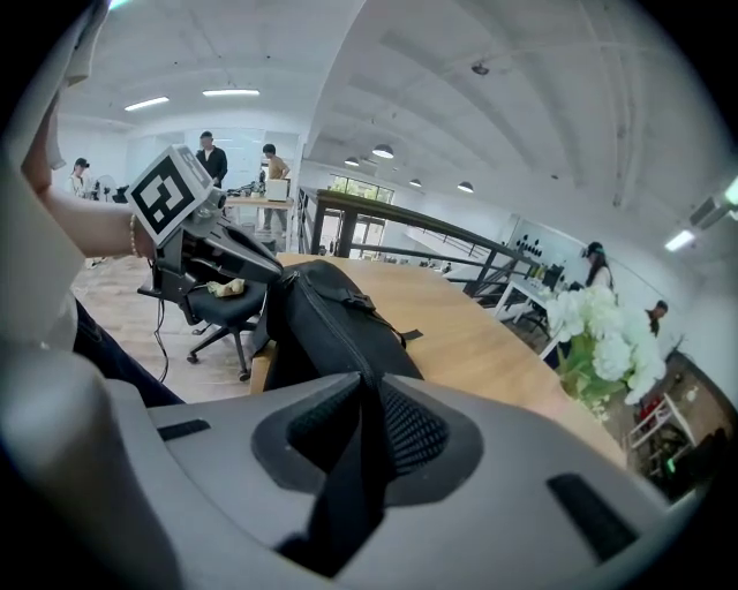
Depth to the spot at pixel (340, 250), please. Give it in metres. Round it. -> It's about 0.87 m away.
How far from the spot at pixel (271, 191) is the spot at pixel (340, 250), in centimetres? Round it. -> ~168 cm
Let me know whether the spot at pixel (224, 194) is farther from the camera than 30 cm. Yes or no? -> No
